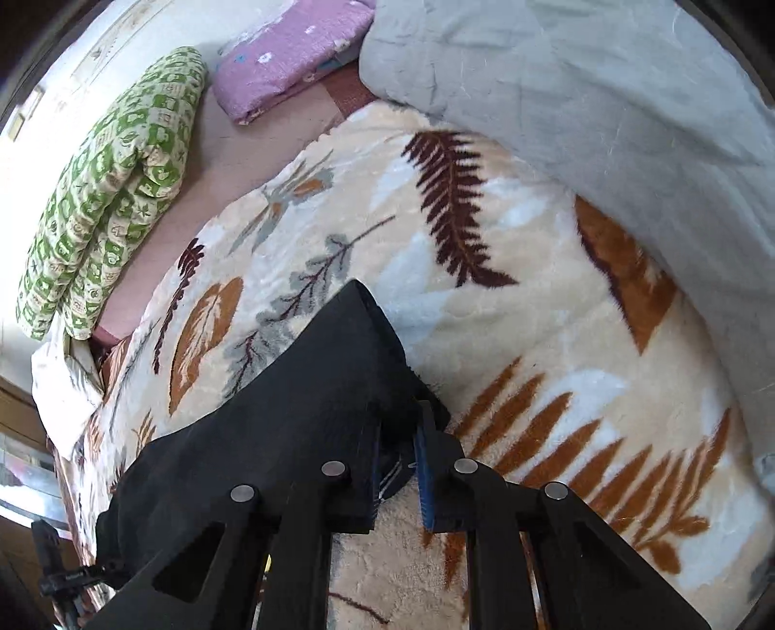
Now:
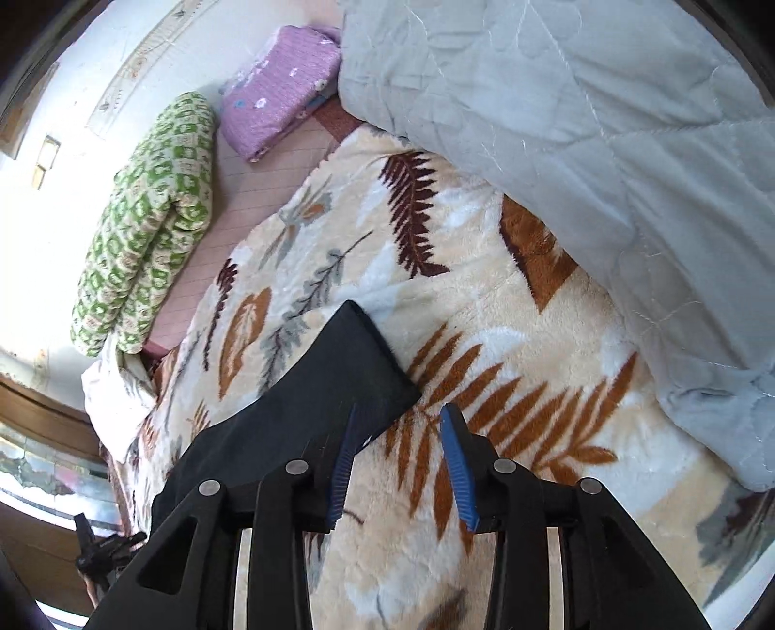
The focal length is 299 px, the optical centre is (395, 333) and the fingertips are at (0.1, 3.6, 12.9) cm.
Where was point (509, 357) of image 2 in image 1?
[607, 412]
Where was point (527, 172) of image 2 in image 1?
[668, 177]
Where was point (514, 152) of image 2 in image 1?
[655, 147]
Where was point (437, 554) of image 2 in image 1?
out of view
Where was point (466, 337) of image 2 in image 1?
[551, 381]
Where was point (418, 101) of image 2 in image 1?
[494, 62]
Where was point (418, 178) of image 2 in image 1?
[458, 160]
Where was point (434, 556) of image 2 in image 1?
out of view
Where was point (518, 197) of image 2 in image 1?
[614, 204]
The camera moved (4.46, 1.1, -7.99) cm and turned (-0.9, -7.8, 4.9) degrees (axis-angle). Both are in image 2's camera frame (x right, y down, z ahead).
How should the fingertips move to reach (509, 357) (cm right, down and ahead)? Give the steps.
In image 1: (607, 412)
Lens distortion: too large to triangulate
Estimated depth ≈ 17.4 cm
Right of the camera ≈ 7.0 cm
Down from the camera ≈ 1.5 cm
Offset = (right, down, depth) - fingertips = (7.0, 1.5, 17.4) - (0.1, 3.6, 12.9) = (6.9, -2.1, 4.5) cm
Is that point where the fingertips would close? no
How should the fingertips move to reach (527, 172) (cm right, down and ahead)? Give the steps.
In image 1: (668, 177)
Lens distortion: too large to triangulate
Estimated depth ≈ 13.8 cm
Right of the camera ≈ 7.4 cm
Down from the camera ≈ -9.0 cm
Offset = (right, down, depth) - fingertips = (7.4, -9.0, 13.8) - (0.1, 3.6, 12.9) = (7.3, -12.6, 0.9) cm
Is that point where the fingertips would close? no
